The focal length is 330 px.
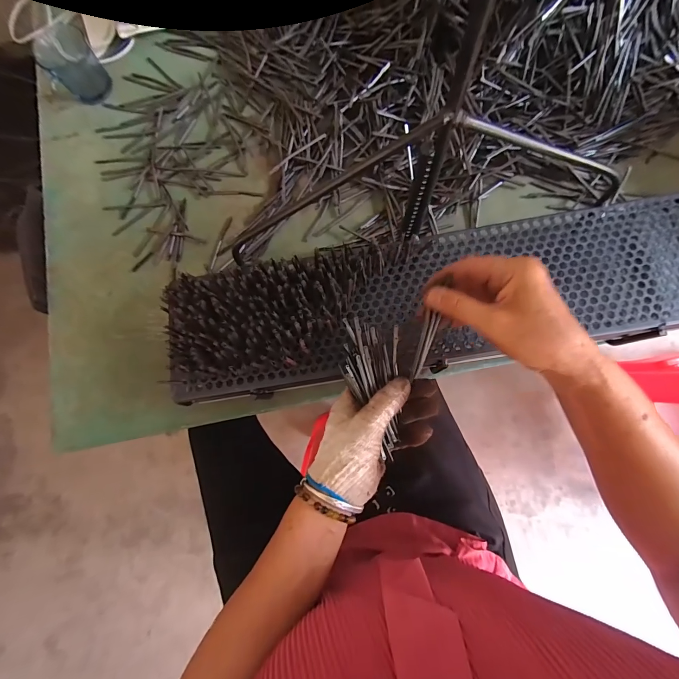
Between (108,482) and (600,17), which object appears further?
(108,482)

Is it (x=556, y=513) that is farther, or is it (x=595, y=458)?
(x=556, y=513)

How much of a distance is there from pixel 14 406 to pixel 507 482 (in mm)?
1628

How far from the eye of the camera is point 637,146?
0.44m

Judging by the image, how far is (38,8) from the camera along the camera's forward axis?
22.17 inches

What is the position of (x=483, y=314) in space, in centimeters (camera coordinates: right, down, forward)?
(10.8, -1.9, 24.5)

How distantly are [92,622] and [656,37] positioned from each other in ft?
5.77

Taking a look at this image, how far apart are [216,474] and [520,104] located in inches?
28.84

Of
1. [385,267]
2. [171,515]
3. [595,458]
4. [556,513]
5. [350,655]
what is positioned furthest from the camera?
[171,515]

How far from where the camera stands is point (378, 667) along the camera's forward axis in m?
0.20

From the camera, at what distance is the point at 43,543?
1.03 metres

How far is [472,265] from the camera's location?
10.42 inches

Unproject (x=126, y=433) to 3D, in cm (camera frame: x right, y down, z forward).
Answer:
(-28.3, 12.6, 43.4)

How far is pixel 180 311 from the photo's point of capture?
1.116ft

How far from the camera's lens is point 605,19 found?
1.323 ft

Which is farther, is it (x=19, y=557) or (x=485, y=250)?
(x=19, y=557)

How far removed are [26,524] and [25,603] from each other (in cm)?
24.8

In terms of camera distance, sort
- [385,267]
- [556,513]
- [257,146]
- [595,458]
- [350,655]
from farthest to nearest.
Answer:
[556,513] > [257,146] > [385,267] > [595,458] > [350,655]

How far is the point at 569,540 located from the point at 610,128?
1.00 meters

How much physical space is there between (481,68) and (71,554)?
162.6 cm

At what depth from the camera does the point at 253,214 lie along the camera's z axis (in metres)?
0.48

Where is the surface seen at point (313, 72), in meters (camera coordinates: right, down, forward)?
(-0.040, -0.409, 0.500)

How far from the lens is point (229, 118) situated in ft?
1.66
